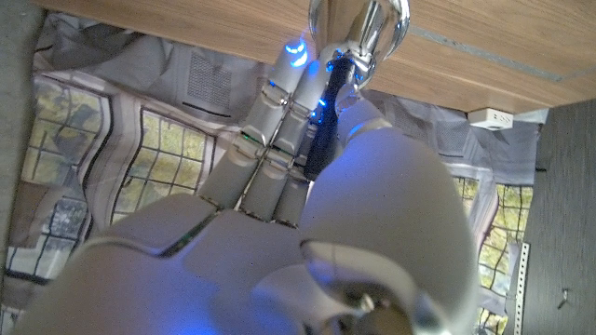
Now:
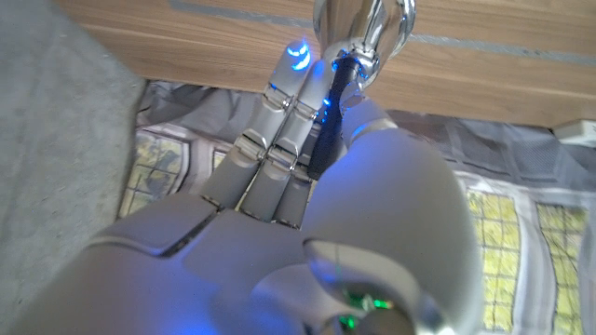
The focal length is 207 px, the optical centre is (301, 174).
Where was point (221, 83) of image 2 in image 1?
[148, 28]
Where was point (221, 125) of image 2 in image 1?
[150, 79]
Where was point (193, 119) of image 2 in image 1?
[113, 69]
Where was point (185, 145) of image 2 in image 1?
[104, 100]
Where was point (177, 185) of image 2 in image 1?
[97, 146]
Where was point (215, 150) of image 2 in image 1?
[143, 108]
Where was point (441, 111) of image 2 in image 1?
[382, 88]
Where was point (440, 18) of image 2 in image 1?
out of view
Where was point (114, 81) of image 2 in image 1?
out of view
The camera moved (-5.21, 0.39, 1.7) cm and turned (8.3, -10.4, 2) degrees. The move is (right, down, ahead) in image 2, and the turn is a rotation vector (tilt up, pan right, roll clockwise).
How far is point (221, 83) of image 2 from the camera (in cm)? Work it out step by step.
Same point in image 1: (148, 28)
Lens distortion: small, but non-square pixels can throw off triangulation
Depth by eye: about 57.4 cm
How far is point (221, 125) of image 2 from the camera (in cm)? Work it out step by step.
Same point in image 1: (150, 79)
Lens distortion: small, but non-square pixels can throw off triangulation
Depth by eye: about 58.4 cm
